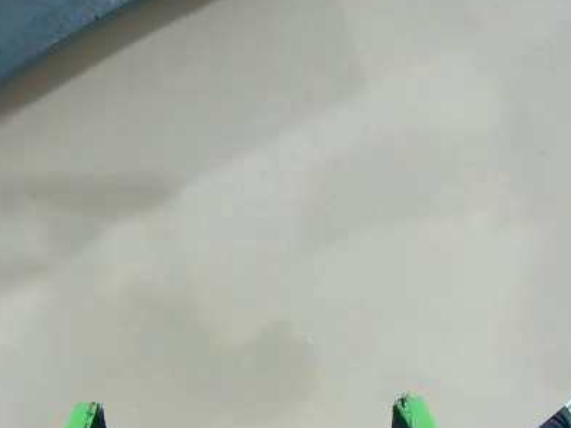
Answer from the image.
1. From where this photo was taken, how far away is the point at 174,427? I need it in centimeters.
24.0 cm
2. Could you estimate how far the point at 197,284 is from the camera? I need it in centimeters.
23.6 cm
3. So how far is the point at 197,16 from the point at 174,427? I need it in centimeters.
19.8 cm
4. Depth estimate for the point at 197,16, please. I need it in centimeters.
22.6 cm
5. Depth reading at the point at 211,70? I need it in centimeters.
23.0 cm
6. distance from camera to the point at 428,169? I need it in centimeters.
25.5 cm
